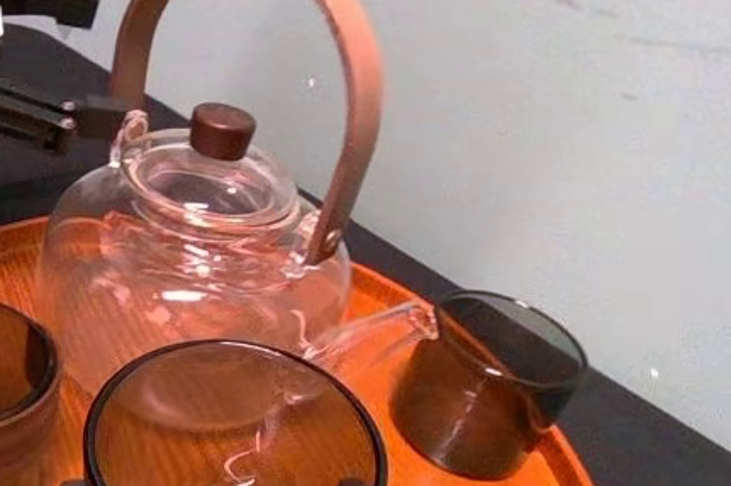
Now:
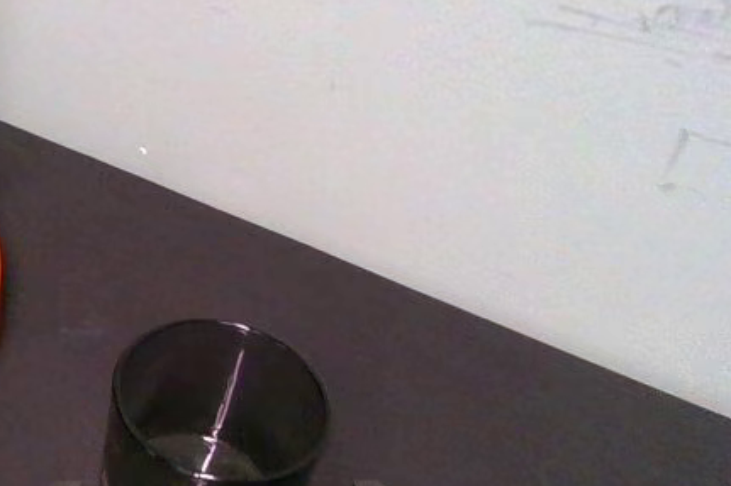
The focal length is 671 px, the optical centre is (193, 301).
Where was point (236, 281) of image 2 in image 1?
out of view
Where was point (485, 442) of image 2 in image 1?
out of view
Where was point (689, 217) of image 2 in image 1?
out of view
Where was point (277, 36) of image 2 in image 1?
out of view
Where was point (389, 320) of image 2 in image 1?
out of view
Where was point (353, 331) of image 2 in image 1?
out of view
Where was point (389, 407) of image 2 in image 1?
out of view
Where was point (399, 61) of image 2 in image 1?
out of view
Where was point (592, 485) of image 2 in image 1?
out of view
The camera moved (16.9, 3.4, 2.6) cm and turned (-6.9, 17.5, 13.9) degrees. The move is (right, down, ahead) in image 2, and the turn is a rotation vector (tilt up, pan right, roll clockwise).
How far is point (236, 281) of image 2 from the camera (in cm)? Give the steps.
Same point in image 1: out of view, so can't triangulate
Depth ≈ 34.5 cm
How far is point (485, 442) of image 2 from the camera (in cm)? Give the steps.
Same point in image 1: out of view, so can't triangulate
Depth ≈ 28.2 cm
